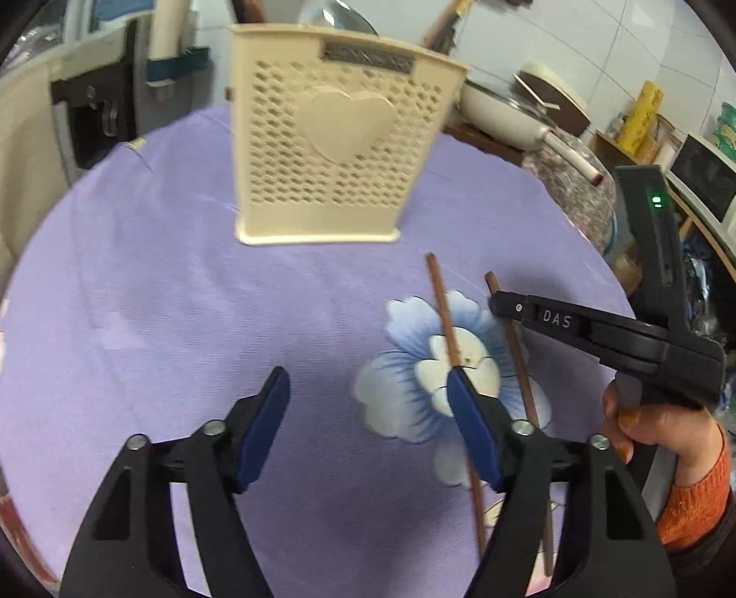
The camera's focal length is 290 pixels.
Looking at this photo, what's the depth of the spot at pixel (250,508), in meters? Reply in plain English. Estimated at 0.103 metres.
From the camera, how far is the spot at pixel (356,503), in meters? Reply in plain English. 0.116 metres from the camera.
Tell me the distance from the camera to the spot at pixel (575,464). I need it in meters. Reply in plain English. That's 0.056 metres.
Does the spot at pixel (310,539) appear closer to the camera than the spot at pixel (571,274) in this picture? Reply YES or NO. YES.
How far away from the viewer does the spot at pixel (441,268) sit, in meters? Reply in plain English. Approximately 0.236 metres.
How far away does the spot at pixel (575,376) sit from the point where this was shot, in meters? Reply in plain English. Approximately 0.190 metres.
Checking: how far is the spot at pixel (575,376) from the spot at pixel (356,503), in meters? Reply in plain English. Best guess: 0.198 metres.
